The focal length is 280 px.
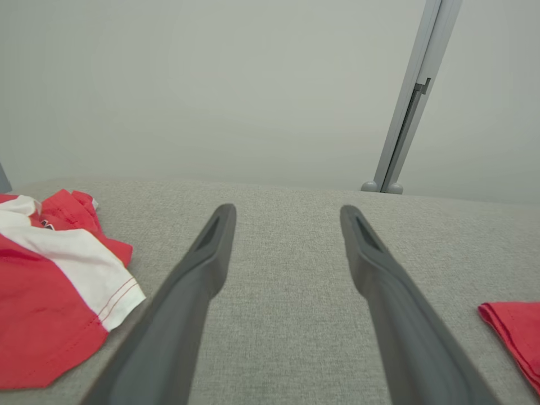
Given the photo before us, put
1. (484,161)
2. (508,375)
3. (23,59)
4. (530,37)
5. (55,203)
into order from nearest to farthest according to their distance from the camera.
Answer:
(508,375)
(55,203)
(530,37)
(23,59)
(484,161)

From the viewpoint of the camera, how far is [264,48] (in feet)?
1.776

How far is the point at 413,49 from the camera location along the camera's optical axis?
1.715 feet

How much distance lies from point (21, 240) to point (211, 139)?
479 mm

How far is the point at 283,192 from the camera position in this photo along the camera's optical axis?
0.387 meters

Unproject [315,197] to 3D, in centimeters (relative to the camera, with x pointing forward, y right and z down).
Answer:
(37.7, 6.4, -0.6)

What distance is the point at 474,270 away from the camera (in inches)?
10.08

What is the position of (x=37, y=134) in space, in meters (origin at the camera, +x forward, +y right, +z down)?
(0.668, -0.542, -0.159)

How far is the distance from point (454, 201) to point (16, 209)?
522mm

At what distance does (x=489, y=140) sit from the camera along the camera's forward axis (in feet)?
2.005

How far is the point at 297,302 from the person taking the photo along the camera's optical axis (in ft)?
0.723

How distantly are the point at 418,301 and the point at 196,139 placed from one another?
65.2cm

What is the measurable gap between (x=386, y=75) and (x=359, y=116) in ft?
0.335

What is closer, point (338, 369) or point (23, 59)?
point (338, 369)

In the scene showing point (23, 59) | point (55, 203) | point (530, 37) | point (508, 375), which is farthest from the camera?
point (23, 59)

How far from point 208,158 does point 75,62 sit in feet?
1.076

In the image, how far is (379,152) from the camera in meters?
0.649

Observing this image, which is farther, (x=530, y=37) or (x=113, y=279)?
(x=530, y=37)

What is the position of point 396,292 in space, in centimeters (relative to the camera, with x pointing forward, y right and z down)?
(6.6, 3.2, 2.2)

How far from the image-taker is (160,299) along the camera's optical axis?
0.227ft

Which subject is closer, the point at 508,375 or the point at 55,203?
the point at 508,375

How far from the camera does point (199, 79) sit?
1.910ft

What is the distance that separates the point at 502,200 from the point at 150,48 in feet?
3.113
